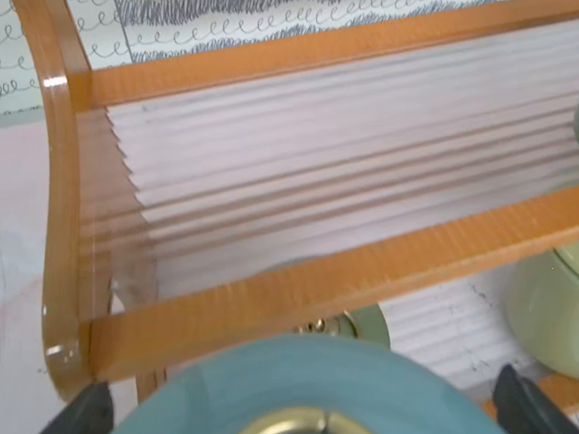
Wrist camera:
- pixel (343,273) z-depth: 18 centimeters
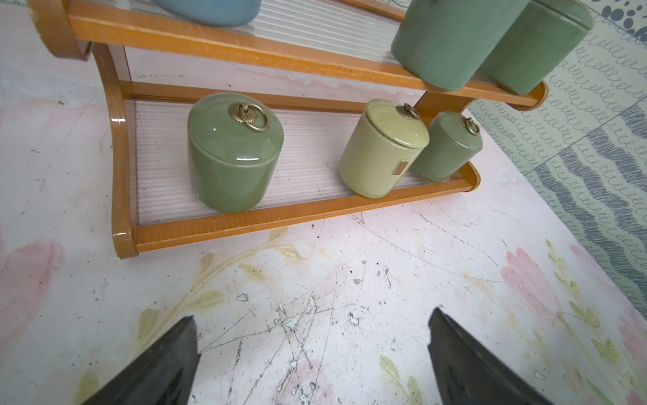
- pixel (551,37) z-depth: 25 centimeters
